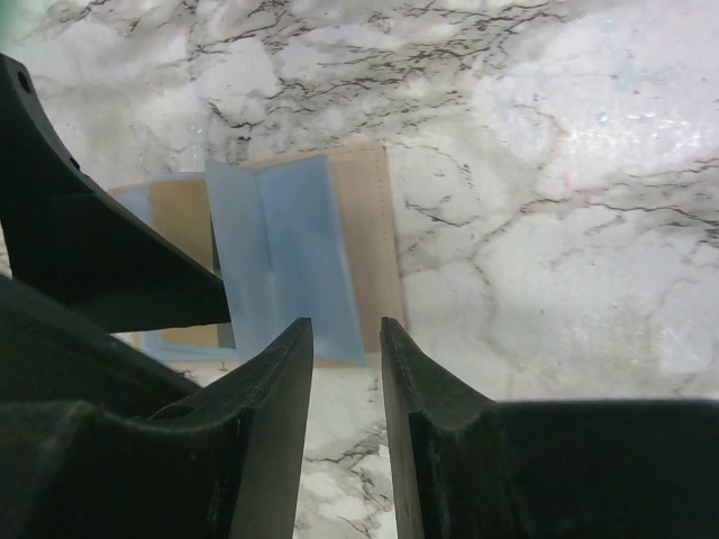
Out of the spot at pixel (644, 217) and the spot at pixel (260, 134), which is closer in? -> spot at pixel (644, 217)
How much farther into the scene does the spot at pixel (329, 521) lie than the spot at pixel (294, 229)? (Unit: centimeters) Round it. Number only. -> 3
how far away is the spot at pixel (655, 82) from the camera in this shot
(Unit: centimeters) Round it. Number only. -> 17
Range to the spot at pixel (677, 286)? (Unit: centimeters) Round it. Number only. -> 18
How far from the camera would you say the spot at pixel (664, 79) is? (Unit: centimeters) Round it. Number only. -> 17
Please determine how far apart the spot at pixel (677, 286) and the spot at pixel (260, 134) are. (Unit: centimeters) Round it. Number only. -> 20
